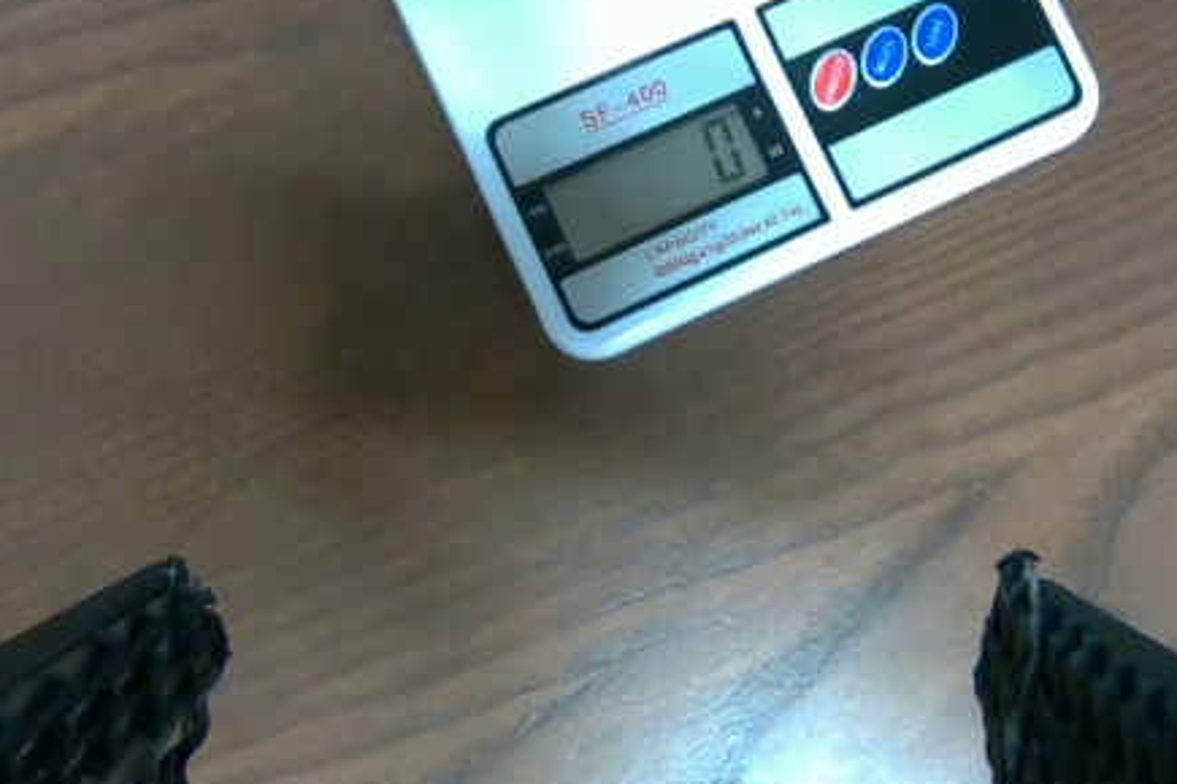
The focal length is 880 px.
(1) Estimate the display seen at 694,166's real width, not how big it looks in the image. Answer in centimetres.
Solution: Approx. 2.0 cm.
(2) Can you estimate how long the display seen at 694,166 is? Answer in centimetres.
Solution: Approx. 5.1 cm.
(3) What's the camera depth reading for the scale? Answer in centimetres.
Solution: Approx. 21.6 cm.
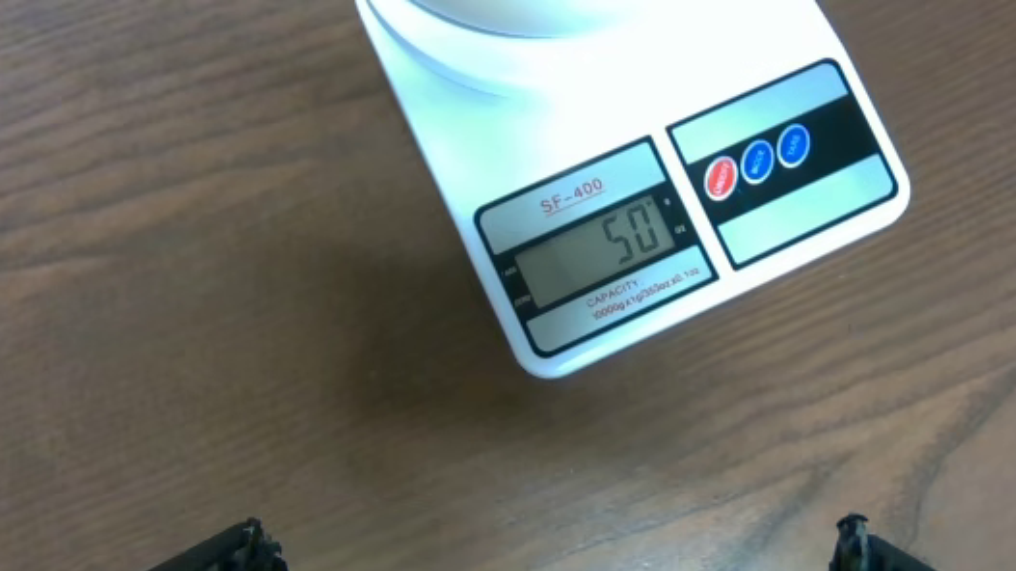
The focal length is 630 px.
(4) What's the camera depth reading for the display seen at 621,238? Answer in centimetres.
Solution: Approx. 21.2 cm.
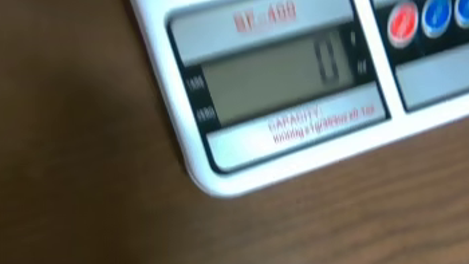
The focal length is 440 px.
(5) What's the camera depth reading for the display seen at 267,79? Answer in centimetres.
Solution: Approx. 14.6 cm.
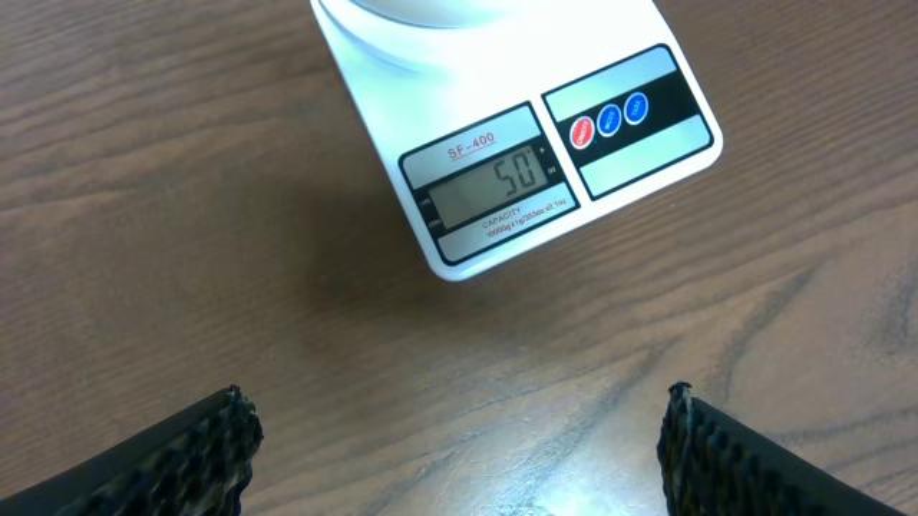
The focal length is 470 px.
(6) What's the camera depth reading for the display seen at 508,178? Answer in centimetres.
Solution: Approx. 21.2 cm.
